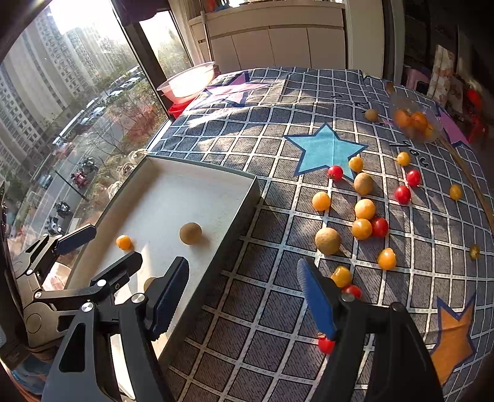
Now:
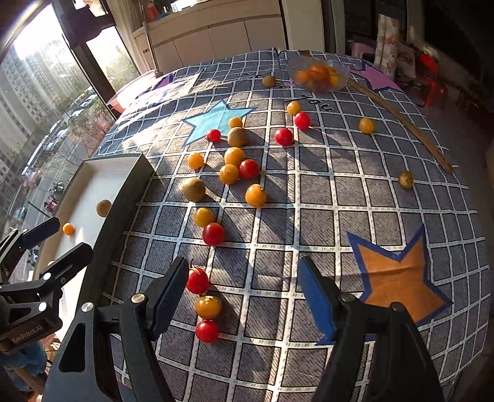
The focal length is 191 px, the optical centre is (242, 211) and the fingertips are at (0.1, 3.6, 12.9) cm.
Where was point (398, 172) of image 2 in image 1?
[470, 243]
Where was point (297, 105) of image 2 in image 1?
[407, 156]
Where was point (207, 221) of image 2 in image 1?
[346, 282]
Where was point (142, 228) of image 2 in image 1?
[255, 273]
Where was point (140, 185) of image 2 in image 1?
[247, 214]
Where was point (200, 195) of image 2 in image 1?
[335, 249]
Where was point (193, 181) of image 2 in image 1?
[333, 234]
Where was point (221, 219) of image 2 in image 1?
[352, 278]
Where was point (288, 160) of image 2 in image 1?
[405, 221]
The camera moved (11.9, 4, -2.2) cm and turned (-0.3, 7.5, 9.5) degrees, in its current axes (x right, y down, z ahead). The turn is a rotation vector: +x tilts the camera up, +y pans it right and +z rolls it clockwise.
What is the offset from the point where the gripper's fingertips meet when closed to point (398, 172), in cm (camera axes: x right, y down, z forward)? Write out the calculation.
Same point in image 1: (470, 243)
Lens distortion: too large to triangulate
Depth ≈ 17.5 cm
Right of the camera ≈ 19.7 cm
Down from the camera ≈ -4.8 cm
Offset = (right, down, depth) - fingertips = (19.7, -4.8, 17.5) - (0.1, 3.6, 12.9) = (19.6, -8.4, 4.6) cm
If I closed now, would that point be between the fingertips? no
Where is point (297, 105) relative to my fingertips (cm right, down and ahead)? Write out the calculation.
Same point in image 1: (407, 156)
Lens distortion: too large to triangulate
Depth ≈ 24.1 cm
Right of the camera ≈ 8.2 cm
Down from the camera ≈ -15.6 cm
Offset = (right, down, depth) - fingertips = (8.2, -15.6, 24.1) - (0.1, 3.6, 12.9) = (8.1, -19.2, 11.2) cm
If I closed now, would that point be between the fingertips? no
